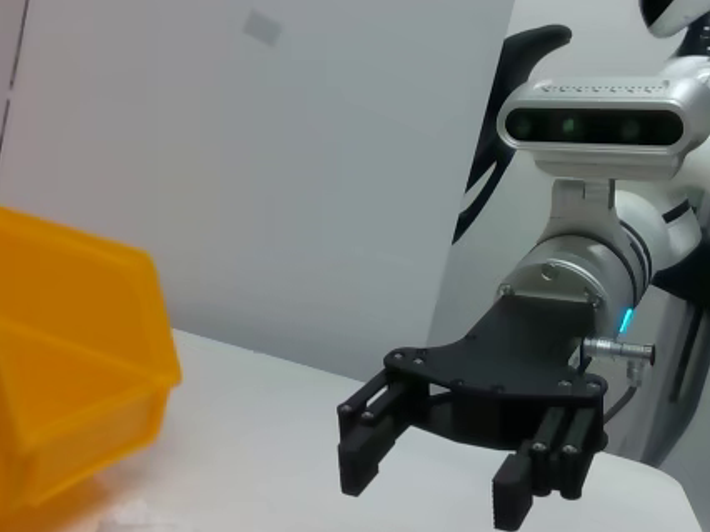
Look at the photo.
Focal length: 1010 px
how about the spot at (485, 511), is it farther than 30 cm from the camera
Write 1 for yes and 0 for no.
1

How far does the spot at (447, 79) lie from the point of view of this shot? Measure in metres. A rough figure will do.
0.85 m.

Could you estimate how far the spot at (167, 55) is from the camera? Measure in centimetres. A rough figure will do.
84 cm.

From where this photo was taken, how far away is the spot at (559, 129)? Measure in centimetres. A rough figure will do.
53 cm.

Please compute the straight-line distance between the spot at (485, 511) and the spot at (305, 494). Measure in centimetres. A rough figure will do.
12 cm.

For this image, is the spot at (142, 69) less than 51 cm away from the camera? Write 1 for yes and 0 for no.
0

